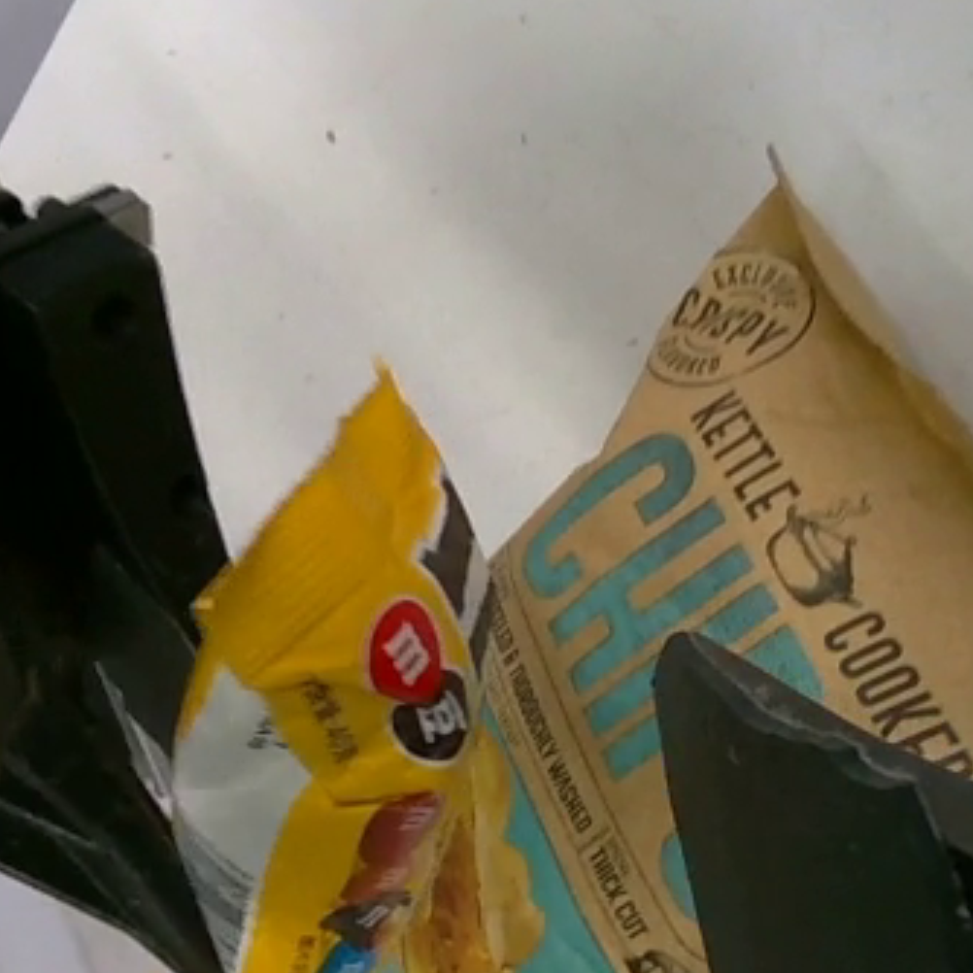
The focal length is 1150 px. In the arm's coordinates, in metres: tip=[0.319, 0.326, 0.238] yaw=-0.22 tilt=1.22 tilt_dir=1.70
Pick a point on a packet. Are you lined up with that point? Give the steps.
Packet: pixel (324, 744)
Going straight down, the gripper lands at: (334, 653)
Offset right in the picture ≈ 0.003 m
Offset up in the picture ≈ -0.012 m
Picture right, in the arm's axes = (cos(yaw), sin(yaw)) = (cos(-0.22), sin(-0.22)) = (0.976, -0.218)
Picture up, in the arm's axes = (-sin(yaw), cos(yaw)) = (0.218, 0.976)
Move = offset right · picture right + offset up · picture up = 0.003 · (0.976, -0.218) + (-0.012) · (0.218, 0.976) = (0.000, -0.012) m
Goal = tip + move = (0.319, 0.326) + (0.000, -0.012) = (0.319, 0.314) m
Distance to move = √(0.000² + (-0.012)²) = 0.012 m
Lined up (within 0.02 m)? 0.012 < 0.02, so yes
